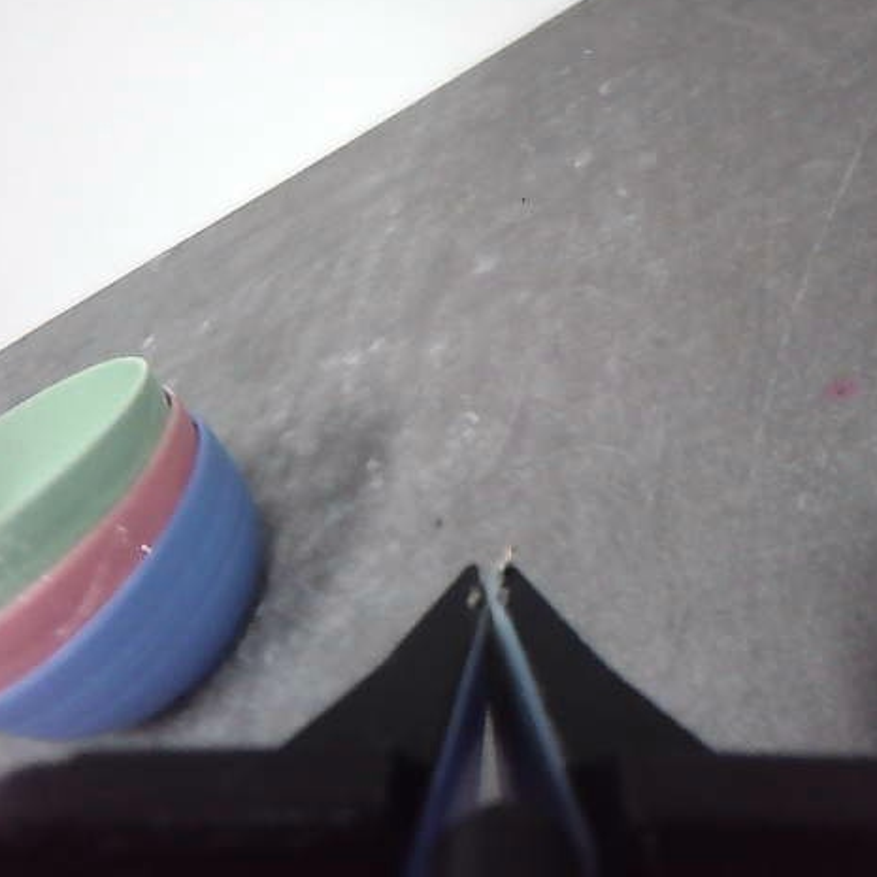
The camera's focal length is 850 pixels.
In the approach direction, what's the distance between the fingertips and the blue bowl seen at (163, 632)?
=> Still 14.9cm.
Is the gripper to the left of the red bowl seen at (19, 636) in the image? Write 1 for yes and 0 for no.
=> 0
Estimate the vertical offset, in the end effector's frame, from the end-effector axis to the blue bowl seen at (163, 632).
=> Move 11.4cm down.
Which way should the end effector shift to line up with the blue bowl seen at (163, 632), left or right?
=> left
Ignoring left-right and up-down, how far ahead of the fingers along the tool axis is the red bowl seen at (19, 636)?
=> The red bowl seen at (19, 636): 12.6cm.
